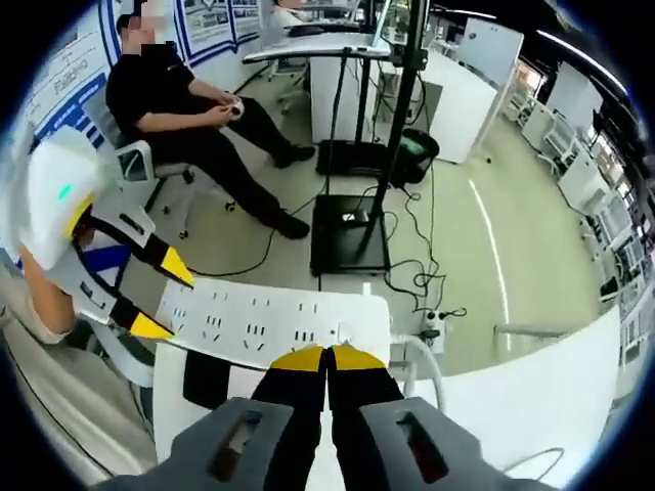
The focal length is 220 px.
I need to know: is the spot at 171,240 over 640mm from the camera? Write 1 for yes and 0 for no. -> 1
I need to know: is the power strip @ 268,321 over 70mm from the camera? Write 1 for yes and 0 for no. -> 1
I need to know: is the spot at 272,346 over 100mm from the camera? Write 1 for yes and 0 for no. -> 1
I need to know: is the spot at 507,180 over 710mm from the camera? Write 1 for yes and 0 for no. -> 1
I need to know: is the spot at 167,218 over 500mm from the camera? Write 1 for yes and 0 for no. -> 1
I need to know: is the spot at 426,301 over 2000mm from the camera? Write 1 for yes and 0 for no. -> 0
